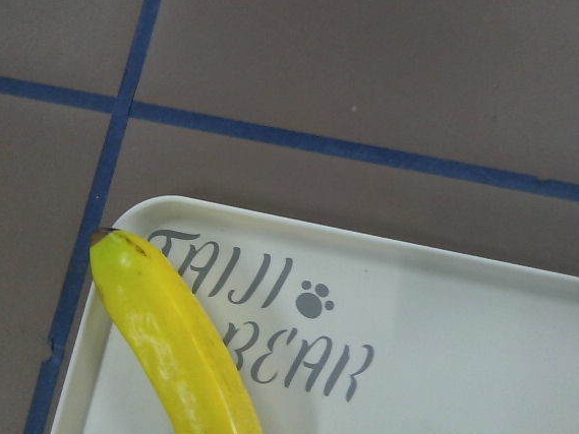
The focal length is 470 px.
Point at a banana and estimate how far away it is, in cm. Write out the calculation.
Position in the image: (170, 333)
Endpoints: (138, 359), (210, 320)
Apparent span = √((210 - 138)² + (359 - 320)²) = 82 px
True span ≈ 3.6 cm
Depth = focal length × true span / apparent span = 470 × 3.6 / 82 = 20.6 cm
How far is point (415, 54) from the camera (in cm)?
27.2
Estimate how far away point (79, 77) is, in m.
0.272
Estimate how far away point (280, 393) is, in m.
0.243
